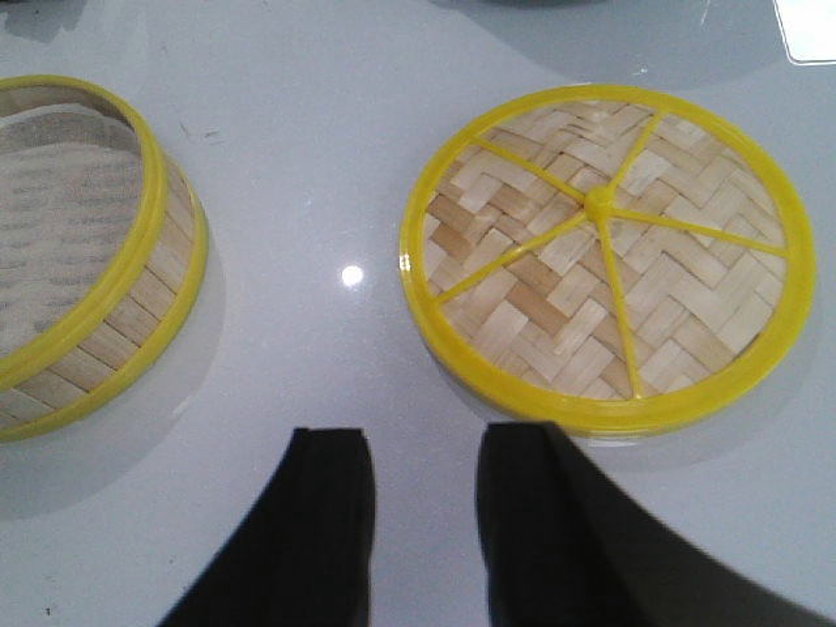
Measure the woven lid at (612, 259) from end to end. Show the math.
True size ≈ 21.7 cm
Endpoints: (401, 259), (813, 259)
Size in pixels = 813 − 401 = 412 px
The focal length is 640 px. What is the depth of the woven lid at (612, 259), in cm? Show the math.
Distance = focal length × true size / size in pixels = 640 × 21.7 / 412 = 33.7 cm
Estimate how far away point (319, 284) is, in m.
0.392
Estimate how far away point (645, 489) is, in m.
0.314
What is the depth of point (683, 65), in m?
0.433
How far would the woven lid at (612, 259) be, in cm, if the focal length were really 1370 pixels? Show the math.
Distance = focal length × true size / size in pixels = 1370 × 21.7 / 412 = 72.2 cm
